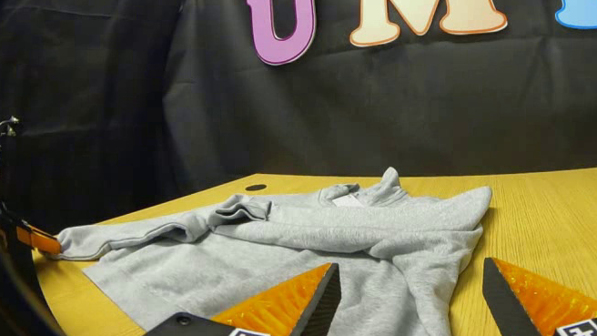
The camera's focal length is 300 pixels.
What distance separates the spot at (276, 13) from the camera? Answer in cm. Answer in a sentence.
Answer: The spot at (276, 13) appears at a camera distance of 75.6 cm.
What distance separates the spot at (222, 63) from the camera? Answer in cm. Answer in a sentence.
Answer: The distance between the lens and the spot at (222, 63) is 93.0 cm.
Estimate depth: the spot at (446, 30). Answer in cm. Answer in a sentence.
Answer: The distance from the camera to the spot at (446, 30) is 50.2 cm.
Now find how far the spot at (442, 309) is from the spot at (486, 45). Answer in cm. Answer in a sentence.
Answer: The actual distance between the spot at (486, 45) and the spot at (442, 309) is close to 57.7 cm.
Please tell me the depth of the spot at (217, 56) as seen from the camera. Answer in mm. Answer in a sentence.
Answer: The camera sees the spot at (217, 56) at a depth of 937 mm.
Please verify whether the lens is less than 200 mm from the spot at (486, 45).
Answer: No.
